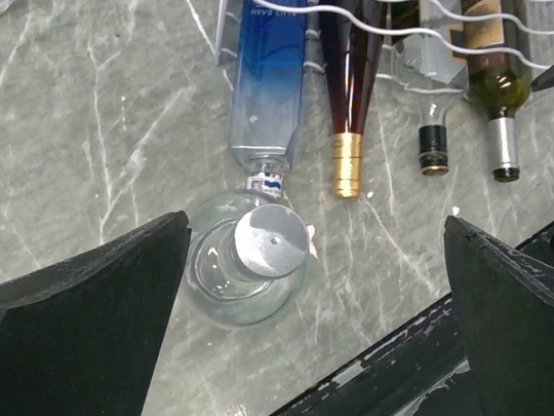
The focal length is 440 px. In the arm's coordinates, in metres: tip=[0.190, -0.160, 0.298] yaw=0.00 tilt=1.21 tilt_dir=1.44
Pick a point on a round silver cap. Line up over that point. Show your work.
Round silver cap: pixel (272, 238)
Where the gripper would land: (282, 242)
Offset right in the picture: about -0.004 m
Offset up in the picture: about 0.002 m
Picture right, in the arm's axes = (cos(yaw), sin(yaw)) = (cos(0.00), sin(0.00)) = (1.000, 0.000)
Picture up, in the arm's axes = (-sin(yaw), cos(yaw)) = (0.000, 1.000)
Move = offset right * picture right + offset up * picture up = -0.004 * (1.000, 0.000) + 0.002 * (0.000, 1.000) = (-0.004, 0.002) m
Goal = tip + move = (0.190, -0.160) + (-0.004, 0.002) = (0.186, -0.158) m
Length of the move = sqrt((-0.004)^2 + 0.002^2) = 0.004 m
Lined up before moving (within 0.02 m)? 0.004 < 0.02, so yes
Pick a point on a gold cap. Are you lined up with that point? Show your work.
Gold cap: pixel (348, 141)
Where the gripper would land: (282, 242)
Offset right in the picture: about 0.105 m
Offset up in the picture: about 0.132 m
Picture right, in the arm's axes = (cos(yaw), sin(yaw)) = (cos(0.00), sin(0.00)) = (1.000, 0.000)
Picture up, in the arm's axes = (-sin(yaw), cos(yaw)) = (0.000, 1.000)
Move = offset right * picture right + offset up * picture up = 0.105 * (1.000, 0.000) + 0.132 * (0.000, 1.000) = (0.105, 0.132) m
Goal = tip + move = (0.190, -0.160) + (0.105, 0.132) = (0.295, -0.028) m
Length of the move = sqrt(0.105^2 + 0.132^2) = 0.169 m
Lined up (within 0.02 m)? 0.169 >= 0.02, so no
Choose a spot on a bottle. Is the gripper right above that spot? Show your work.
Bottle: pixel (351, 45)
Where the gripper would land: (282, 242)
Offset right in the picture: about 0.101 m
Offset up in the picture: about 0.228 m
Picture right, in the arm's axes = (cos(yaw), sin(yaw)) = (cos(0.00), sin(0.00)) = (1.000, 0.000)
Picture up, in the arm's axes = (-sin(yaw), cos(yaw)) = (0.000, 1.000)
Move = offset right * picture right + offset up * picture up = 0.101 * (1.000, 0.000) + 0.228 * (0.000, 1.000) = (0.101, 0.228) m
Goal = tip + move = (0.190, -0.160) + (0.101, 0.228) = (0.291, 0.068) m
Length of the move = sqrt(0.101^2 + 0.228^2) = 0.249 m
Lined up (within 0.02 m)? 0.249 >= 0.02, so no
